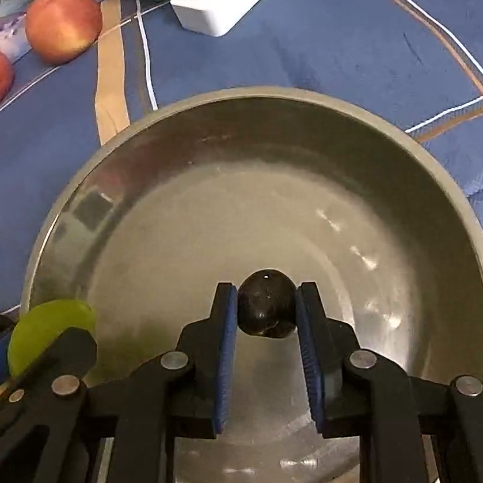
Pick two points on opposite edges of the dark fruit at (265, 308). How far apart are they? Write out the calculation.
True size ~ 2.5 cm
Edges: (265, 336), (266, 269)
Size in pixels = sqrt((266 - 265)**2 + (336 - 269)**2) = 67 px
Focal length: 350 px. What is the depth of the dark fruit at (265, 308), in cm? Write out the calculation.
Depth = focal length * true size / size in pixels = 350 * 2.5 / 67 = 13.1 cm
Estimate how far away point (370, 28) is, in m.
0.210
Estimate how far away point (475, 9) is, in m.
0.198
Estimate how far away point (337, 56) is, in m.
0.206
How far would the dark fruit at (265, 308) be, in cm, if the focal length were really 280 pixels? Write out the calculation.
Depth = focal length * true size / size in pixels = 280 * 2.5 / 67 = 10.4 cm
